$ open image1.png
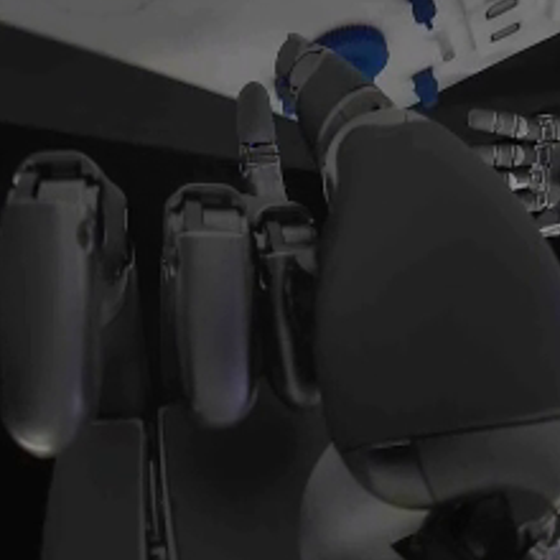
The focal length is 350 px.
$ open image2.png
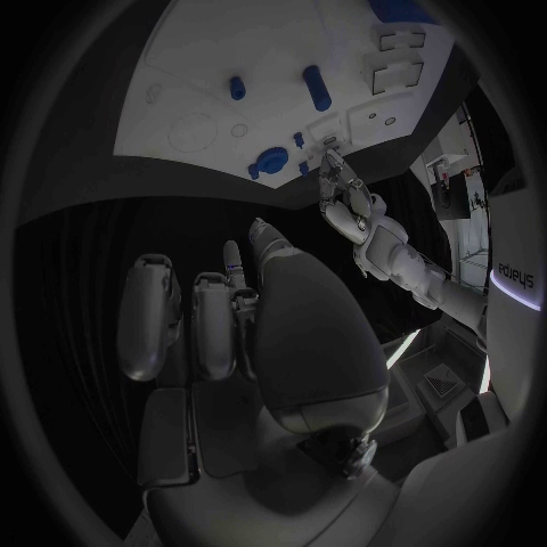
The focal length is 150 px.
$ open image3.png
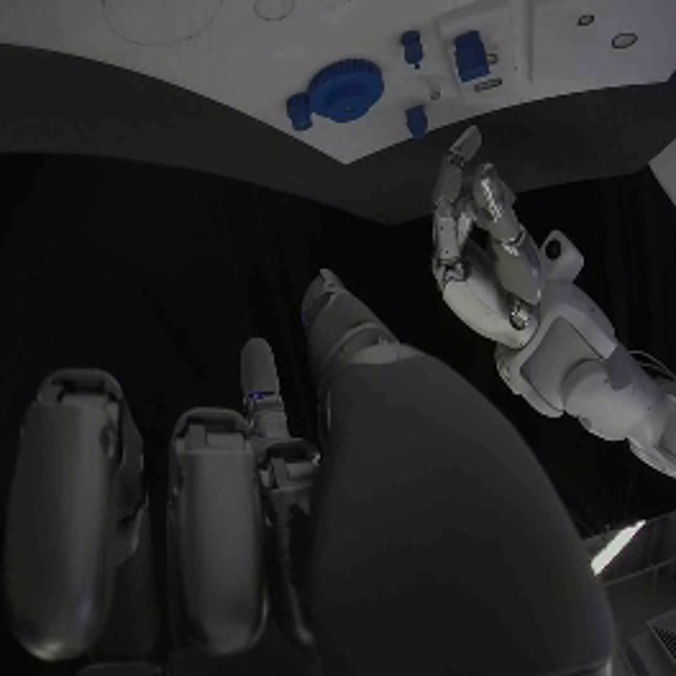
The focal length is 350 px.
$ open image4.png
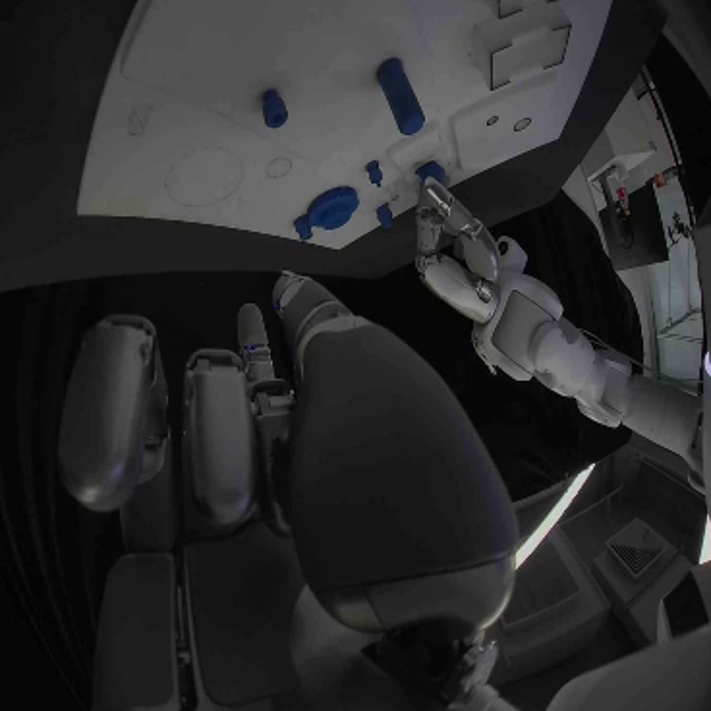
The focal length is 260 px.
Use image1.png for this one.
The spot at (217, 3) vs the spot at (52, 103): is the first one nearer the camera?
Yes.
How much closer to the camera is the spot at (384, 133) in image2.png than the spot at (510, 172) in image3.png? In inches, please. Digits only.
13.7
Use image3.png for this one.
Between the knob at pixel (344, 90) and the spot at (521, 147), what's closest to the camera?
knob at pixel (344, 90)
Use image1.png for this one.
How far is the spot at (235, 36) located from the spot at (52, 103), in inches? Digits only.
5.4
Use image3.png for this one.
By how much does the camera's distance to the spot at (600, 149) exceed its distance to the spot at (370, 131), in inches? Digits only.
2.8
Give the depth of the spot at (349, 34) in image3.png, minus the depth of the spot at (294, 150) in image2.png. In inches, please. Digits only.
-2.1
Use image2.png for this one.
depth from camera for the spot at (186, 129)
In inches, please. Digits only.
5.6
